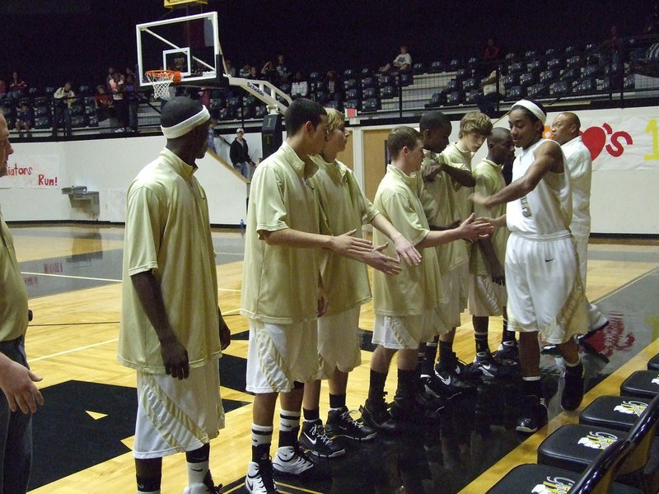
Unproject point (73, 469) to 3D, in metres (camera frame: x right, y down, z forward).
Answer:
(-1.36, 1.19, 3.89)

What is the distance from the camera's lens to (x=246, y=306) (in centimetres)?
347

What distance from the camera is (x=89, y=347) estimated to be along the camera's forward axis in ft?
21.9

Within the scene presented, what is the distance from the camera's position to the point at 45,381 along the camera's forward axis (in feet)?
18.4

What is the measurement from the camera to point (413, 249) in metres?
3.76

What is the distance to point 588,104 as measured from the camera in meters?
13.0

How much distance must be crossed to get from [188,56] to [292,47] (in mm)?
8424

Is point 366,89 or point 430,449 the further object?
point 366,89

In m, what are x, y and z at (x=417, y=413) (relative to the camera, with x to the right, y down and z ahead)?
(0.53, 1.01, 4.42)

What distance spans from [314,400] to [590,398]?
1.98 m

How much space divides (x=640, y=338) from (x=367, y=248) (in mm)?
3990

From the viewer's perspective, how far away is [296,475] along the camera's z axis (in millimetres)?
3662

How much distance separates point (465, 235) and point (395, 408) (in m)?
1.19

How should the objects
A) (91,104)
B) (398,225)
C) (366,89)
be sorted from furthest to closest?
(91,104) → (366,89) → (398,225)

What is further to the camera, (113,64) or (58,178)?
(113,64)

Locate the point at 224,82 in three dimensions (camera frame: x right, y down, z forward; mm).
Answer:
(-1863, -2915, 12977)

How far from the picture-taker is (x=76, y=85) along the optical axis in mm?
23750

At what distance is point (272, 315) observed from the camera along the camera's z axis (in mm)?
3381

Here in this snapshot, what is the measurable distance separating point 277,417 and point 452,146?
2.23 meters

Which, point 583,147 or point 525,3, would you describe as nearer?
point 583,147

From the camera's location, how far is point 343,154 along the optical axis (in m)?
16.2

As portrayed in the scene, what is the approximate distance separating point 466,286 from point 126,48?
67.8 feet

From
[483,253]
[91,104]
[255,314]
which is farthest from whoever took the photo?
[91,104]
